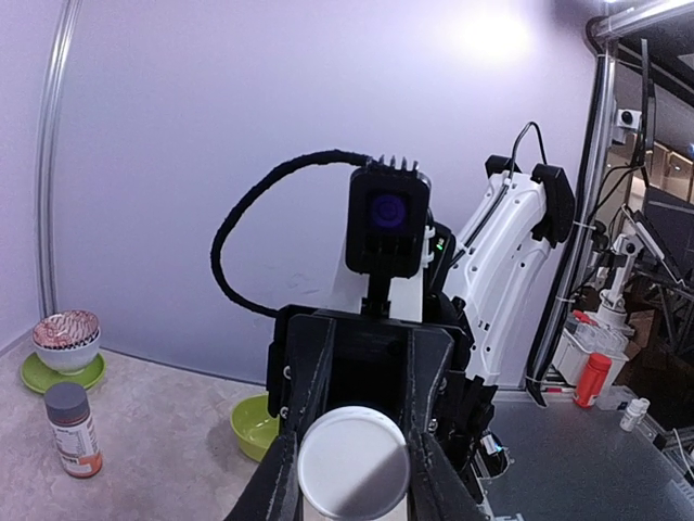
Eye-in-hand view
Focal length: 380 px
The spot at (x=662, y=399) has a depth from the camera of 1953 millimetres.
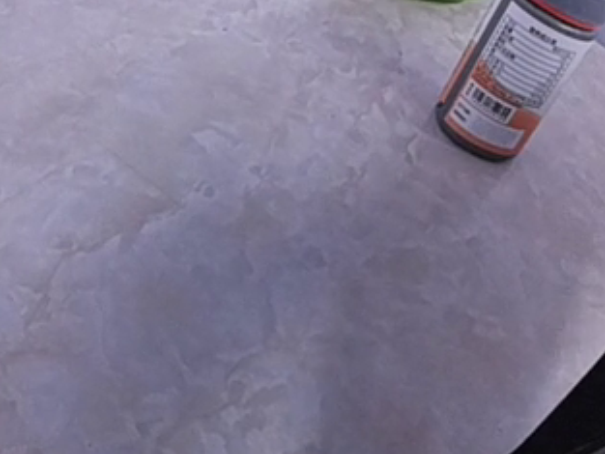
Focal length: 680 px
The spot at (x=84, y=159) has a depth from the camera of 266 millimetres.
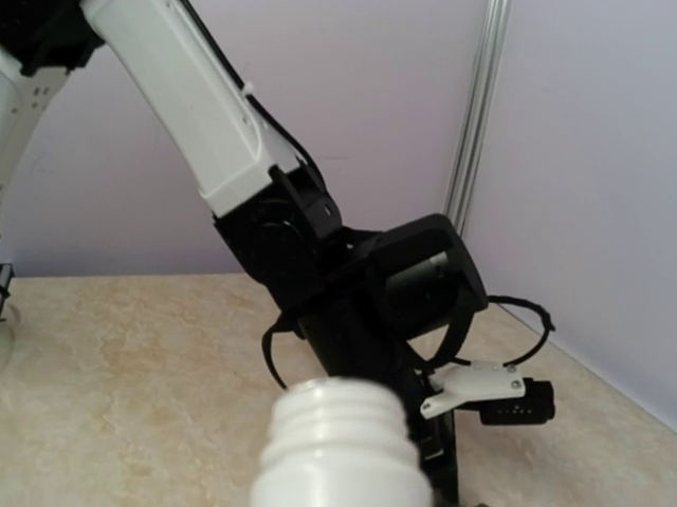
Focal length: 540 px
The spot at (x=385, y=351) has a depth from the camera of 360 millimetres.
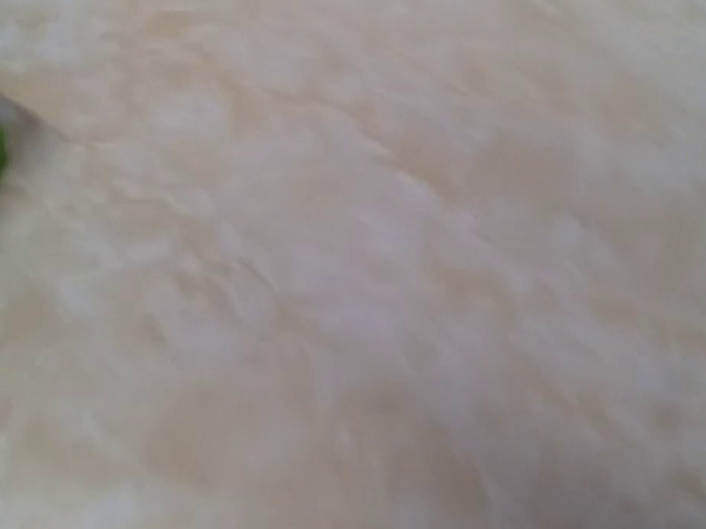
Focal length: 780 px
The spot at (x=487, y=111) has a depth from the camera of 290 millimetres.
